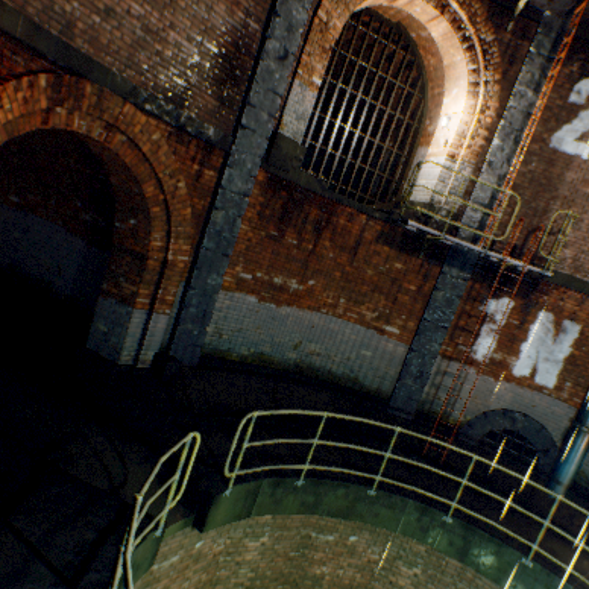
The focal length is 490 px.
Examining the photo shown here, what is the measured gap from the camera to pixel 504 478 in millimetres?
10335

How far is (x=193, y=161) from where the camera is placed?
8.88 meters

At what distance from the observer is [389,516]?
837 cm

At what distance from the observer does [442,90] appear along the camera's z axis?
12.9 metres

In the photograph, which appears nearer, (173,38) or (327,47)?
(173,38)

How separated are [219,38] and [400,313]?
21.8 ft

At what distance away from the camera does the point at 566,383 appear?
34.5ft

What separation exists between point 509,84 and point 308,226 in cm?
544

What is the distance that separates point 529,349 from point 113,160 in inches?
371

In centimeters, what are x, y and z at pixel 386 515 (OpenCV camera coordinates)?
(167, 401, 837)

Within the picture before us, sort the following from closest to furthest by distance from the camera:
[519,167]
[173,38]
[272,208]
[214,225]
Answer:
[173,38] < [214,225] < [272,208] < [519,167]

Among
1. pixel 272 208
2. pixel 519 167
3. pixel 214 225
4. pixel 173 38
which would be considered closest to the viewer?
pixel 173 38

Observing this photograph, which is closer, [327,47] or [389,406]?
[327,47]

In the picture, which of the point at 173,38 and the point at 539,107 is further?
the point at 539,107

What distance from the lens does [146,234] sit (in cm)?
884

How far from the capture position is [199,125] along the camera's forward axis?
340 inches

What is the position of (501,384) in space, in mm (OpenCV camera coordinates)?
(4951, 2173, 11111)

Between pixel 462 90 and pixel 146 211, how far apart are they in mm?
7390

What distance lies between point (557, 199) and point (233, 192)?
721cm

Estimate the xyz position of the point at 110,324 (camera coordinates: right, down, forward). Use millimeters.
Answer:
(-3387, 592, 9244)

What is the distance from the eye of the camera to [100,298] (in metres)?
9.35

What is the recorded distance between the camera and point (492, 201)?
10.9 metres

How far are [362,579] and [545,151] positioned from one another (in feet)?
32.5
